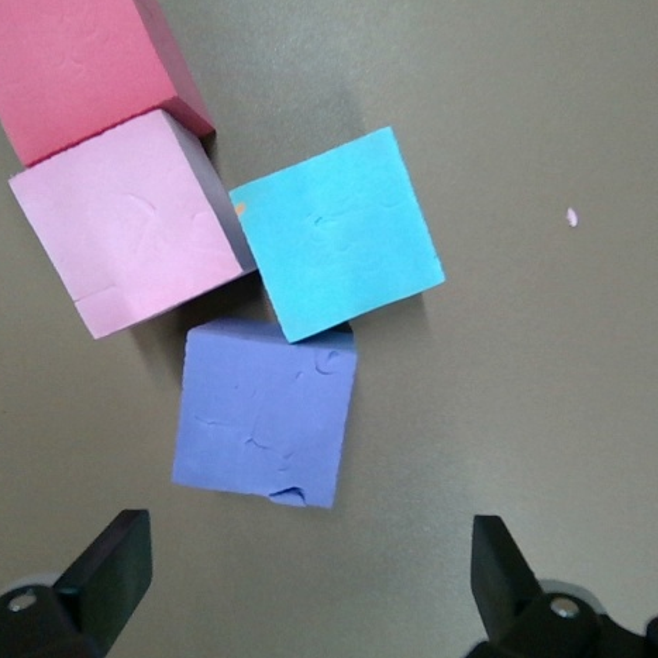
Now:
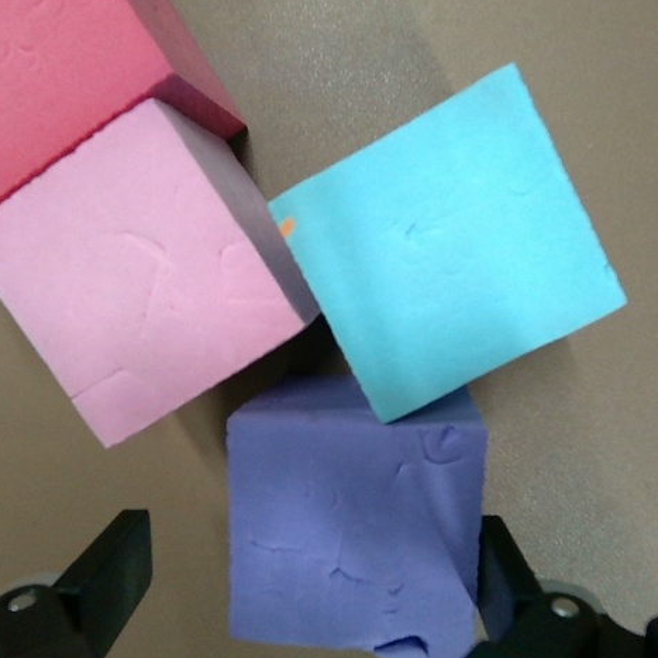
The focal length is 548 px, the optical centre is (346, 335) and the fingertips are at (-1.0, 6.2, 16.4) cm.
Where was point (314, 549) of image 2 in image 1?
[237, 424]
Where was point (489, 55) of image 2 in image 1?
[392, 110]
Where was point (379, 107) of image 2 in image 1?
[313, 133]
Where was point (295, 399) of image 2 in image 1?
[233, 328]
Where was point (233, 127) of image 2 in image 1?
[205, 129]
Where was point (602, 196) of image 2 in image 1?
[457, 218]
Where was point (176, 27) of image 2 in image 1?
[175, 54]
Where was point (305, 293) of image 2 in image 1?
[247, 253]
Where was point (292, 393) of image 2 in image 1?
[231, 325]
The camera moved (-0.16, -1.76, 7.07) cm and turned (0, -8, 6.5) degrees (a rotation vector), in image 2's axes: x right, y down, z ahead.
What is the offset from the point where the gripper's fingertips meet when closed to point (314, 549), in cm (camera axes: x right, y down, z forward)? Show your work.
Same point in image 1: (237, 424)
Lens distortion: small
Corrected for the turn = (237, 424) rotated by (0, 8, -6.5) degrees = (325, 430)
Disparity in y = 430 - 549 = -119 px
Pixels from centre = 430 - 335 = 95 px
Depth = (focal length * move down - pixels from centre * move ahead) / disparity = (548 * (-1.76) - 95 * 7.07) / (-119) = (-964.48 - 671.65) / (-119) = -1636.13 / (-119) = 13.7 cm
Right of the camera = (x - centre x) * depth / focal length = (314 - 346) * 13.7 / 548 = -0.8 cm
Down from the camera = (y - centre y) * depth / focal length = (549 - 335) * 13.7 / 548 = 5.3 cm
Offset = (right, down, depth) - fingertips = (-0.8, 5.3, 13.7) - (-1.0, 6.2, 16.4) = (0.2, -0.9, -2.7) cm
Is that point where the fingertips would close? maybe
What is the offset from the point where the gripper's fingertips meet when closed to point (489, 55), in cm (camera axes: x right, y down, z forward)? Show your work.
Same point in image 1: (392, 110)
Lens distortion: small
Corrected for the turn = (392, 110) rotated by (0, 8, -6.5) degrees = (444, 98)
Disparity in x = 444 - 489 = -45 px
Pixels from centre = 444 - 346 = 98 px
Depth = (focal length * move right - pixels from centre * move ahead) / disparity = (548 * (-0.16) - 98 * 7.07) / (-45) = (-87.68 - 692.86) / (-45) = -780.54 / (-45) = 17.3 cm
Right of the camera = (x - centre x) * depth / focal length = (489 - 346) * 17.3 / 548 = 4.5 cm
Down from the camera = (y - centre y) * depth / focal length = (55 - 335) * 17.3 / 548 = -8.8 cm
Offset = (right, down, depth) - fingertips = (4.5, -8.8, 17.3) - (-1.0, 6.2, 16.4) = (5.5, -15.0, 0.9) cm
Is that point where the fingertips would close? no
